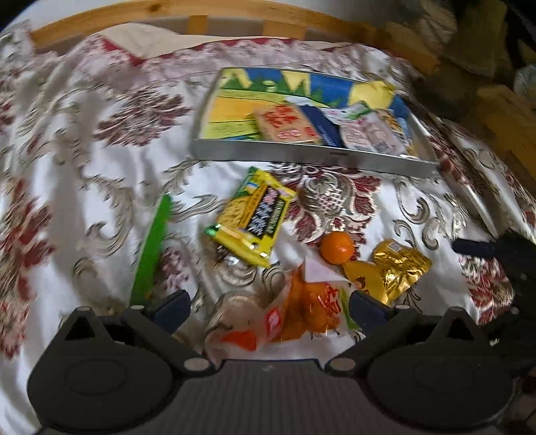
Which side of the green strip do I nudge, right or left, so it ends up closer to the middle of the image? Format: JSON Answer: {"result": "left"}
If the image were flipped top to bottom before planning, on which side, right or left, would the green strip appear? Format: JSON Answer: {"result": "left"}
